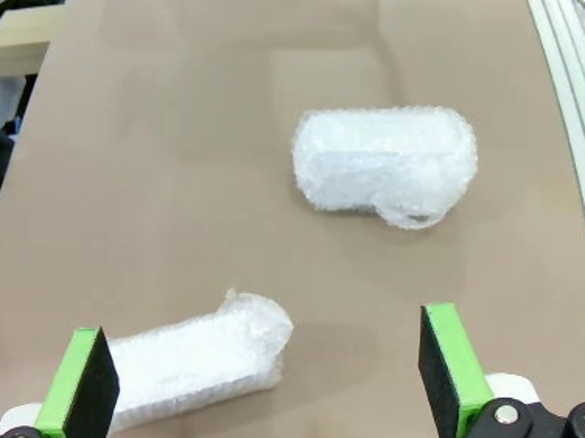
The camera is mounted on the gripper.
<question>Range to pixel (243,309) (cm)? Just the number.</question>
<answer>40.7</answer>
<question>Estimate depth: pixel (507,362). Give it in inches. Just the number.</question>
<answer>18.2</answer>
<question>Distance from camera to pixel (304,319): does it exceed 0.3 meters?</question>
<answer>Yes</answer>
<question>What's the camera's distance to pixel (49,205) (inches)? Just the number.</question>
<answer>21.1</answer>
